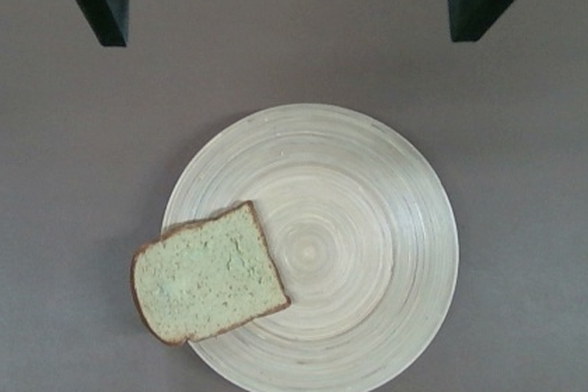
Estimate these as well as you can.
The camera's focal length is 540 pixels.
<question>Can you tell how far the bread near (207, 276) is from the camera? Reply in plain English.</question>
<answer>Seen from the camera, the bread near (207, 276) lies at a depth of 20.6 in.</answer>
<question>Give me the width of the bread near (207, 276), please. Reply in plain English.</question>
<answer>From the image, the width of the bread near (207, 276) is estimated at 5.5 in.</answer>
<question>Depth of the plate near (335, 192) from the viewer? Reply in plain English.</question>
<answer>The plate near (335, 192) has a depth from the camera of 22.7 in.</answer>
